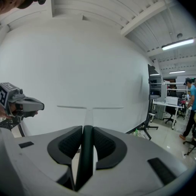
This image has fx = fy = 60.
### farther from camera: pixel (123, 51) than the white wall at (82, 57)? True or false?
True.

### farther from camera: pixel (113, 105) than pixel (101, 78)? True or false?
True.

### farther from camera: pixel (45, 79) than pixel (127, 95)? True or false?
False.

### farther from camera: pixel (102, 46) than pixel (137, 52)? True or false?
False.

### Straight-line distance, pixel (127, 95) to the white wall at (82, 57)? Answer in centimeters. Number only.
107.0

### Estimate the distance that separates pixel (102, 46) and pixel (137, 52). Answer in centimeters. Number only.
125.7

